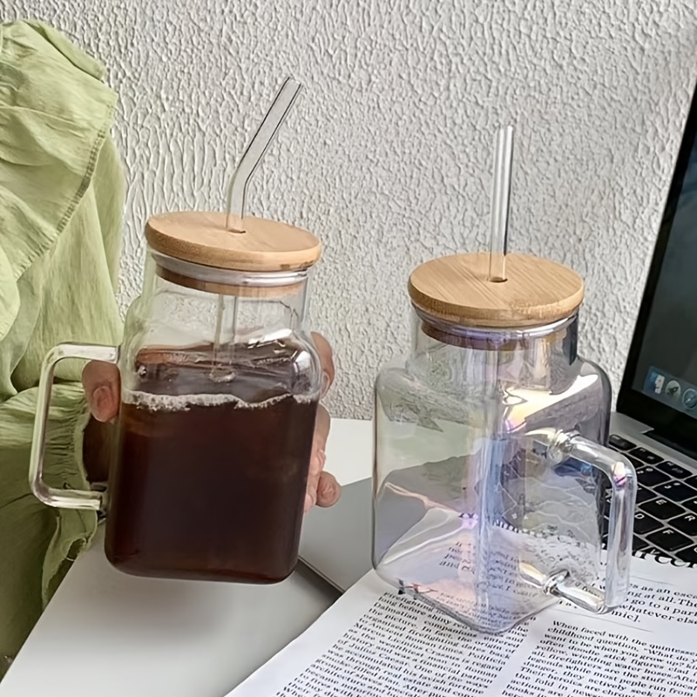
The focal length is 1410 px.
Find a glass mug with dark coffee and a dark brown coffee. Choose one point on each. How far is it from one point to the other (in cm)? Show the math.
Glass mug with dark coffee: at (207, 396), depth ≈ 55.8 cm
Dark brown coffee: at (212, 469), depth ≈ 56.4 cm
Difference in the image plane ≈ 2.9 cm
Depth difference = 56.4 − 55.8 = 0.6 cm
Straight-line distance = √(difference in the image plane² + depth difference²) = √(2.9² + 0.6²) = 3.0 cm
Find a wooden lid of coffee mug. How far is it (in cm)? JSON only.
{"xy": [233, 244], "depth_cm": 54.8}
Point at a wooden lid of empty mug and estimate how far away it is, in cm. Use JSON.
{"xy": [490, 298], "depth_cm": 55.9}
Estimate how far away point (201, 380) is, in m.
0.56
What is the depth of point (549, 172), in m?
0.82
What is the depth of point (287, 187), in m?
0.81
